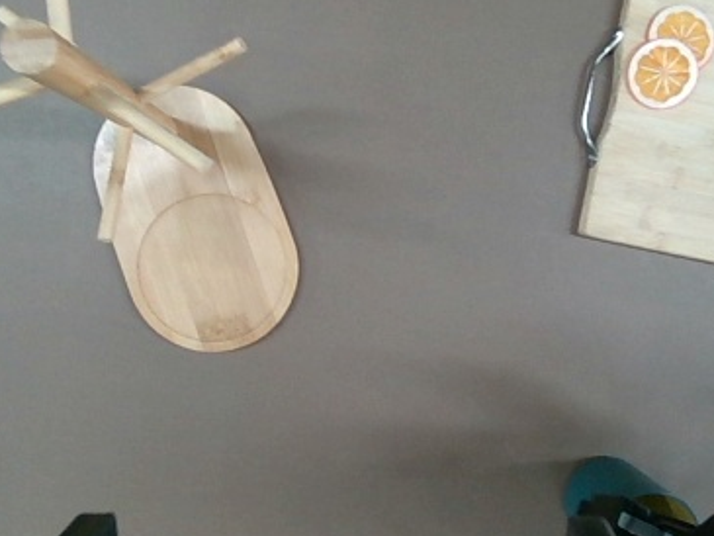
What is the direct line distance between pixel [415, 143] and pixel [595, 431] (cm)?
29
What's the camera depth reading for pixel [188, 400] (cm)?
63
How far off is pixel [552, 525] from whoever took this picture (cm)?
66
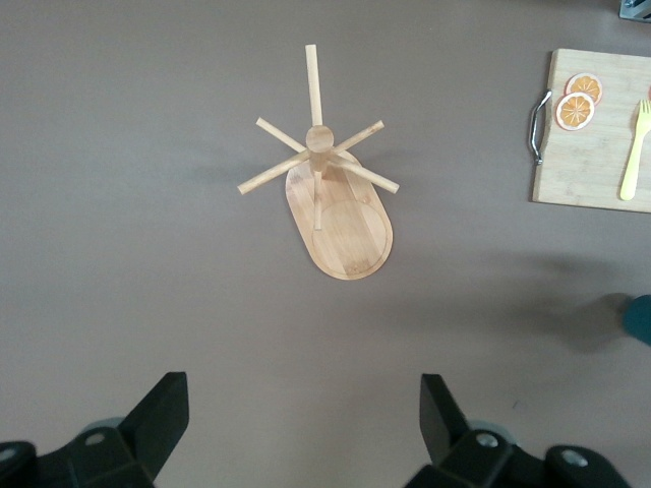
What is the direct line distance between pixel [542, 320] and pixel [60, 81] (cm)?
86
What's the camera depth reading for pixel [542, 320] (cm)?
67
How far off is pixel [243, 106] from whoever took this picture (cm)?
61
